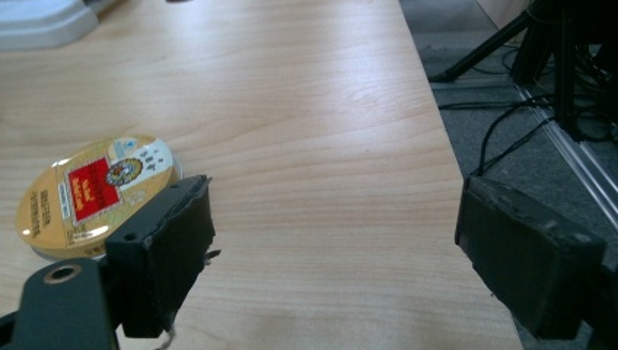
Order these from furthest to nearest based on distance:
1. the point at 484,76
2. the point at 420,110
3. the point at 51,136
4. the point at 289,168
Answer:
the point at 484,76, the point at 51,136, the point at 420,110, the point at 289,168

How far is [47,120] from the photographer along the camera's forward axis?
0.755 ft

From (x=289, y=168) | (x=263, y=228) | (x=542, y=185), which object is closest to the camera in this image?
(x=263, y=228)

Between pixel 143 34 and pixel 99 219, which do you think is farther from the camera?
pixel 143 34

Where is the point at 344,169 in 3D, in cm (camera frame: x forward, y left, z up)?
(16.5, -1.9, 0.2)

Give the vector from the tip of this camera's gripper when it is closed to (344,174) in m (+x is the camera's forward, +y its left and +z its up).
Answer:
(0.051, -0.010, 0.007)

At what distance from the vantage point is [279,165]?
173mm

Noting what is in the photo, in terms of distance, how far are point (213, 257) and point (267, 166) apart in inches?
2.21

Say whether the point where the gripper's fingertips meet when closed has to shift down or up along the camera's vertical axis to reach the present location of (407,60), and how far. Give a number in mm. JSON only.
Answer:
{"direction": "up", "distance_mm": 90}

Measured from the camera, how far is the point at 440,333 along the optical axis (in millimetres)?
108

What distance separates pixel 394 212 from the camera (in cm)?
14.4

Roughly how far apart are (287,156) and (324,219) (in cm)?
4.7

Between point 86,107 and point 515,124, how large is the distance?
1028 millimetres

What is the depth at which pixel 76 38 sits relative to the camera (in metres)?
0.33

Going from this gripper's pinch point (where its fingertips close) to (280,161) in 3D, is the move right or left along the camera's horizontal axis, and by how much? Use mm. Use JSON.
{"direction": "left", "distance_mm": 24}

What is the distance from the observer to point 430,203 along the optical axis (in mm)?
145

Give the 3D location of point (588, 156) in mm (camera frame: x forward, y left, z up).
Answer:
(814, -724, 46)

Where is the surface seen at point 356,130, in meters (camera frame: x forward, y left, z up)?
(0.185, -0.028, 0.026)

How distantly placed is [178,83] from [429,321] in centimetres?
23.1

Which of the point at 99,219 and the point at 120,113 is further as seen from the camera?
the point at 120,113

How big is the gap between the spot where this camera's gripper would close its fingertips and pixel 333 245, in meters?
0.03

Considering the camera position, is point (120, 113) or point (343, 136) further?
point (120, 113)

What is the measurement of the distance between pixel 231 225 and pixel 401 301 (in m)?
0.08

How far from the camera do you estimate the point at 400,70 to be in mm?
223

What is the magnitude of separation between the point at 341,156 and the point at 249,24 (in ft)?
0.69

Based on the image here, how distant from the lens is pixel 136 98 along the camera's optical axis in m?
0.24

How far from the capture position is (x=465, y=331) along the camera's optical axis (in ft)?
0.35
